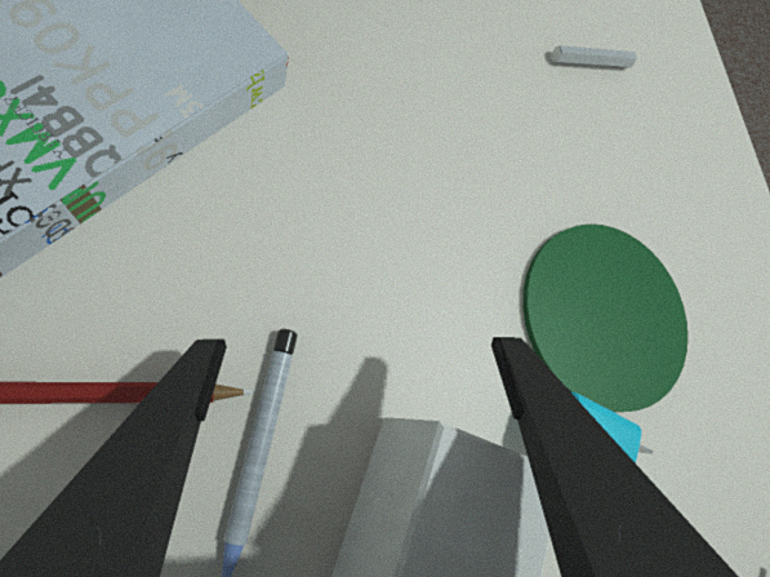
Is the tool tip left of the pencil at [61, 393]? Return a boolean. false
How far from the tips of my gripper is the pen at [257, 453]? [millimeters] 58 millimeters
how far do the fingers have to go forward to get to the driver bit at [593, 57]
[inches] 7.1 inches
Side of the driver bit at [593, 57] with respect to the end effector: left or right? right
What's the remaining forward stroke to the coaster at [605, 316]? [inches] 2.3 inches
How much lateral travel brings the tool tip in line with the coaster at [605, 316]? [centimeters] right by 12.3 centimeters
